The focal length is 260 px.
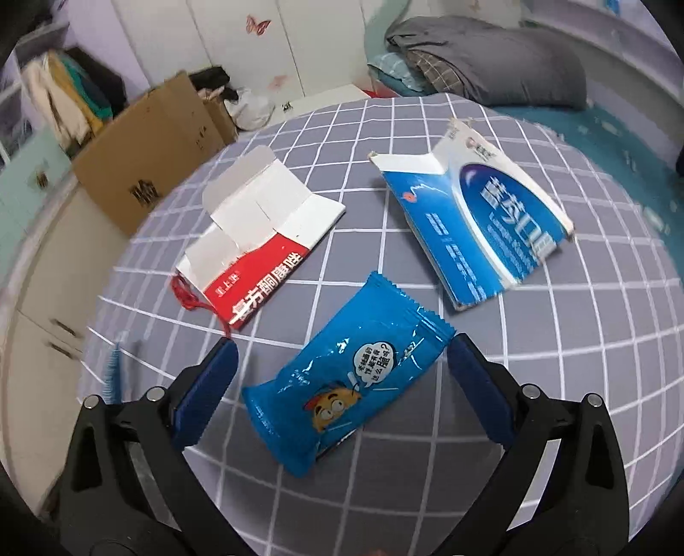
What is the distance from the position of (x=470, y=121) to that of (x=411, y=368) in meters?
0.24

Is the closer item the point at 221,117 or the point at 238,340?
the point at 238,340

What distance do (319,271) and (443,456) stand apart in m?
0.12

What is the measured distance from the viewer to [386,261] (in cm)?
15.0

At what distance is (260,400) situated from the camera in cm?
10.2

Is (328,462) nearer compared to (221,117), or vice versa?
(328,462)

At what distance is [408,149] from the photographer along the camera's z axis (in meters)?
0.21

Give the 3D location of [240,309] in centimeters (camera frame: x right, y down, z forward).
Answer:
(-5.9, 2.6, 14.2)

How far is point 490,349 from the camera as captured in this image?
0.11 metres

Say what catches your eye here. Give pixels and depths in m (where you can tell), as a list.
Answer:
- grey quilt [491,72]: 0.626 m
- round table [556,385]
- red cord [188,294]
- blue snack wrapper [342,377]: 0.110 m

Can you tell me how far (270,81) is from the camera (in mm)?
1089

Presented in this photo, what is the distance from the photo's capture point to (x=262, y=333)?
140mm

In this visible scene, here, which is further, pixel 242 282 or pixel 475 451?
pixel 242 282

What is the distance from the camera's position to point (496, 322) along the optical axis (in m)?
0.11

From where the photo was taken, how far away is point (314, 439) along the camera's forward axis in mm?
97

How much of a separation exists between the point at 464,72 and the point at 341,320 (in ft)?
3.11

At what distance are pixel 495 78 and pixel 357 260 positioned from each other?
0.96 m

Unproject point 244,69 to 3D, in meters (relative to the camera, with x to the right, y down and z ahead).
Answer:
(-0.499, -0.978, 0.994)
